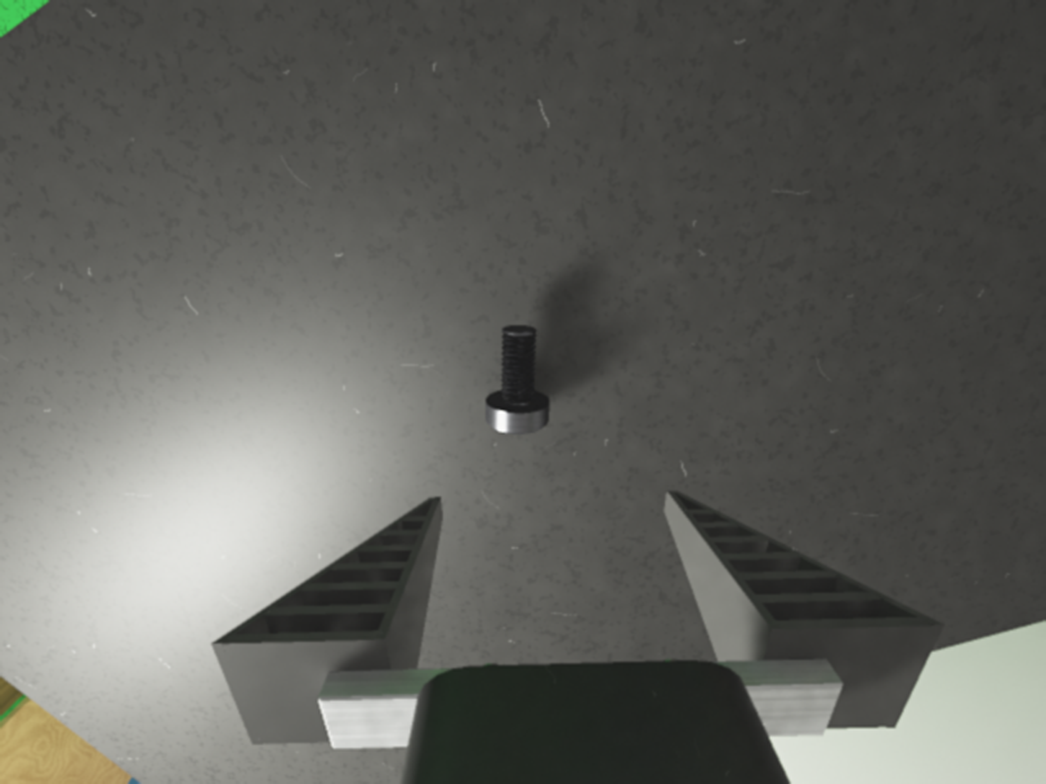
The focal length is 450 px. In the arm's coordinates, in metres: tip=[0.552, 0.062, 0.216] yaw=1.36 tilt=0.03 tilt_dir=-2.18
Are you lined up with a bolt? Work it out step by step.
Bolt: at (517, 386)
Spot straight below the gripper: (543, 371)
Gap right in the image ≈ -0.016 m
Gap up in the image ≈ 0.001 m
Image right, in the arm's axes = (cos(yaw), sin(yaw)) = (cos(1.36), sin(1.36)) = (0.209, 0.978)
Image up, in the arm's axes = (-sin(yaw), cos(yaw)) = (-0.978, 0.209)
Move = gap right · image right + gap up · image up = -0.016 · (0.209, 0.978) + 0.001 · (-0.978, 0.209) = (-0.004, -0.015) m
Target = tip + move = (0.552, 0.062) + (-0.004, -0.015) = (0.548, 0.047) m
Distance to move = √((-0.004)² + (-0.015)²) = 0.016 m
Lined up (within 0.02 m)? 0.016 < 0.02, so yes
